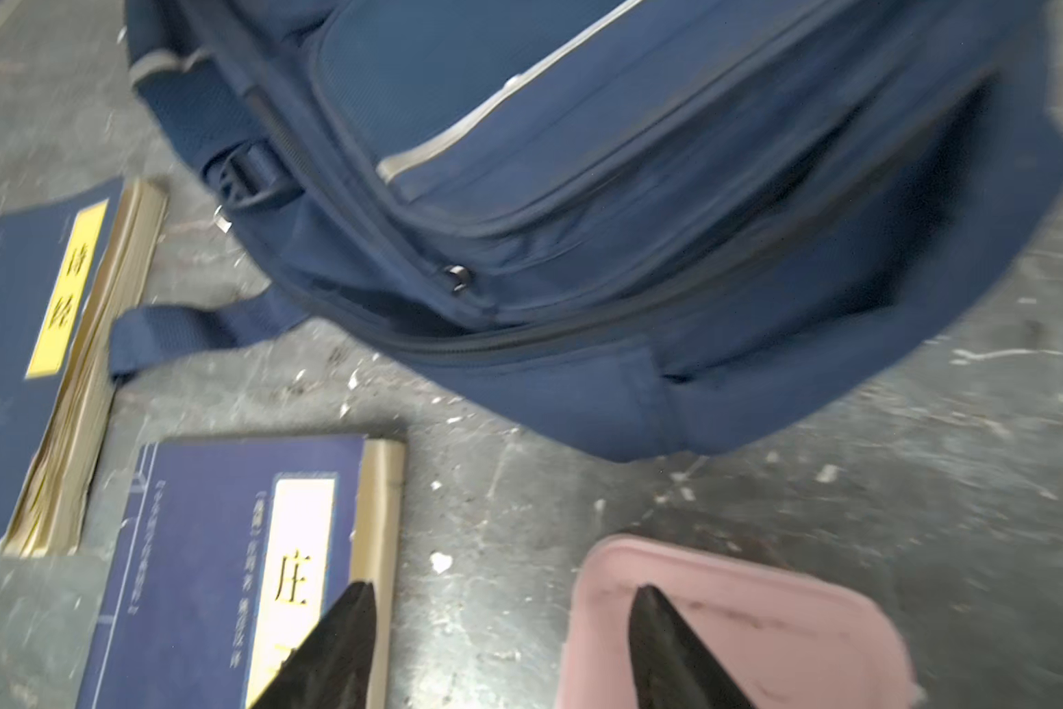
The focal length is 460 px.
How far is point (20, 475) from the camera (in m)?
0.216
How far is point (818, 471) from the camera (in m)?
0.162
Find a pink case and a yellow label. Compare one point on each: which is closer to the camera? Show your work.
Pink case: pixel (799, 637), depth ≈ 14.9 cm
Yellow label: pixel (64, 305), depth ≈ 24.6 cm
Depths: 14.9 < 24.6
Answer: pink case
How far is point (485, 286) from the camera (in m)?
0.150
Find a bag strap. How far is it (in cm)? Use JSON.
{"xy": [159, 334], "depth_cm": 20.2}
